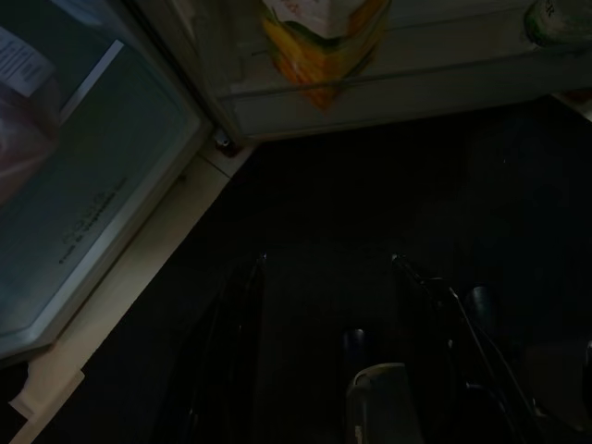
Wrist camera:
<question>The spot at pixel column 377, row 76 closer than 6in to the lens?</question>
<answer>No</answer>
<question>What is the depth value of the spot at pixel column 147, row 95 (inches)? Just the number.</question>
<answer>18.8</answer>
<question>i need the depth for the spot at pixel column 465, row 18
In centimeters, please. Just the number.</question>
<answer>32.6</answer>
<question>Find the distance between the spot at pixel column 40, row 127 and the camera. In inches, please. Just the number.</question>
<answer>13.7</answer>
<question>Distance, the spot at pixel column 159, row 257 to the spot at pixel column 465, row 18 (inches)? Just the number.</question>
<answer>22.3</answer>
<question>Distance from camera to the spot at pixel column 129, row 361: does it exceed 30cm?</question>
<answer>Yes</answer>
